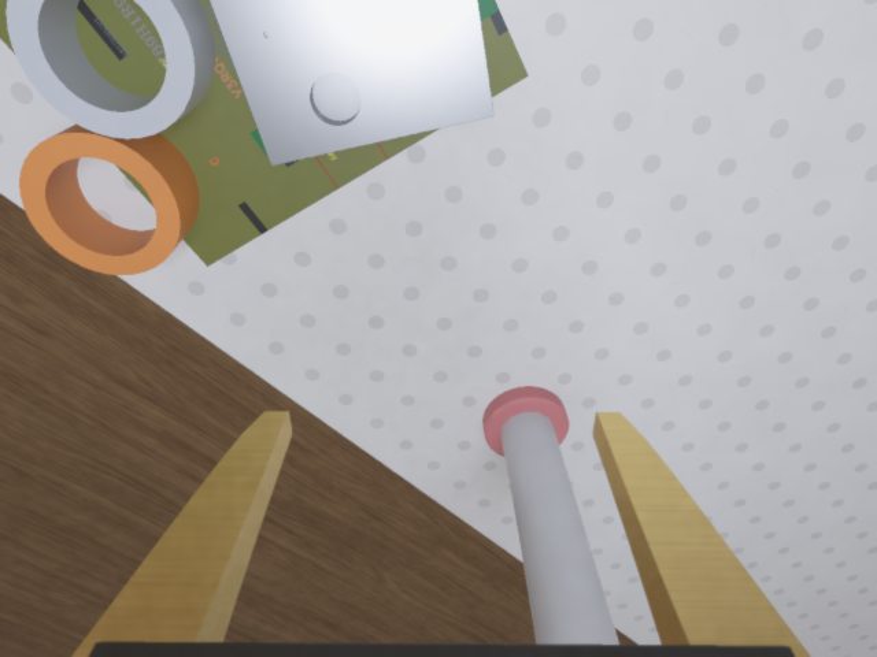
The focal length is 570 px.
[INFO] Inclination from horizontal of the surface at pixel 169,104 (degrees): 0
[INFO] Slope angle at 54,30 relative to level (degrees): 90
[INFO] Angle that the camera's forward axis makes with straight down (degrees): 34
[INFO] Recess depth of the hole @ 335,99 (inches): 0.6
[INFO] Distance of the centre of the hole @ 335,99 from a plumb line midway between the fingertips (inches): 2.4
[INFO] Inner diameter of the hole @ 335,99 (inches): 1.4
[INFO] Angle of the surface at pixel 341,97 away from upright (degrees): 90
